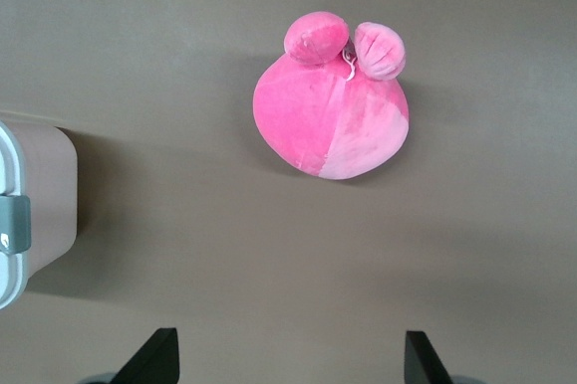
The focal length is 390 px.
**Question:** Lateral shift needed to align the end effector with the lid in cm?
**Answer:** left 31.6

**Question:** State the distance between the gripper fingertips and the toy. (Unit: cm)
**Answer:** 27.3

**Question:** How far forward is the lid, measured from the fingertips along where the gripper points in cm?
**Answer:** 25.4

